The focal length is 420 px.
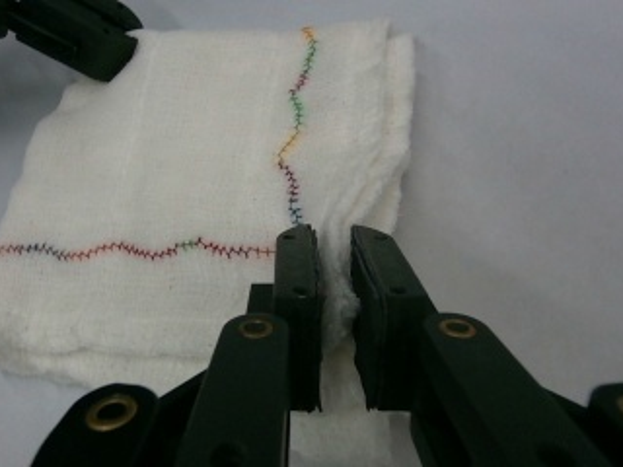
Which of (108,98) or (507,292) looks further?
(108,98)

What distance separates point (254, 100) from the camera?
143mm

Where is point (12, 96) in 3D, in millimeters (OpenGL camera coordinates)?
(-150, 69, -204)

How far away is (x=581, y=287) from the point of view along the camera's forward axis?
117mm

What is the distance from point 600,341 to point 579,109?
0.243 ft

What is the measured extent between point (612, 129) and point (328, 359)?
115 mm

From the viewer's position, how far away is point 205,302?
0.337 feet

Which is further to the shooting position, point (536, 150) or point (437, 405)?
point (536, 150)

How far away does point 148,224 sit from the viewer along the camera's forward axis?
12.1 cm

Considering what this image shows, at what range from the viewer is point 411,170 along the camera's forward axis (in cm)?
14.2

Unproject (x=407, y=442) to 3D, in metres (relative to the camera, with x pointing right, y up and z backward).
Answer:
(0.020, -0.045, -0.091)

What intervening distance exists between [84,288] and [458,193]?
11.5 cm

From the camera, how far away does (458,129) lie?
0.474 feet

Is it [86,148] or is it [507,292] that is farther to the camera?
[86,148]

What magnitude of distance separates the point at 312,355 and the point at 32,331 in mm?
85

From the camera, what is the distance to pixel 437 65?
0.516 ft

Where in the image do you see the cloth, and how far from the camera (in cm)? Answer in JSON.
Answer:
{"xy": [178, 176], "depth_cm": 13.1}

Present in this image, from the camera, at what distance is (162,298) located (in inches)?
4.20
